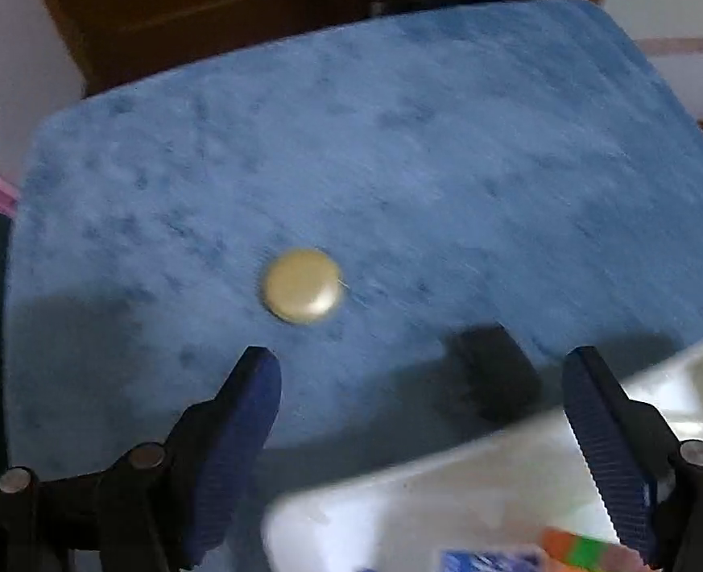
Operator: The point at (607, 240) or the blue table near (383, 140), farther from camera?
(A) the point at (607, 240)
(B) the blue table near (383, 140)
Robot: (B)
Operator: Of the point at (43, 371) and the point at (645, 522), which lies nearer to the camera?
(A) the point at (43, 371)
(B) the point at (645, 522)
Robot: (B)
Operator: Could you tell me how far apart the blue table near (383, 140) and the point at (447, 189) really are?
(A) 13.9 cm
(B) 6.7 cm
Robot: (B)
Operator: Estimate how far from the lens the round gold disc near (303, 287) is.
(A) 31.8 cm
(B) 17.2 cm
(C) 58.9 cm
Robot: (A)
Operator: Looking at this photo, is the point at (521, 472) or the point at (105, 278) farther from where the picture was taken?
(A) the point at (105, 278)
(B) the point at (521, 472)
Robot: (A)
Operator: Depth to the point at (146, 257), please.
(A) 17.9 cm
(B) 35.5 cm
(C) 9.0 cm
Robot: (B)
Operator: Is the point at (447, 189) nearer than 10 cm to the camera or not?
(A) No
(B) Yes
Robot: (A)
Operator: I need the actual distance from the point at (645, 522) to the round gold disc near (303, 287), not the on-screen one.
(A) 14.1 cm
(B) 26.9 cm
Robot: (B)
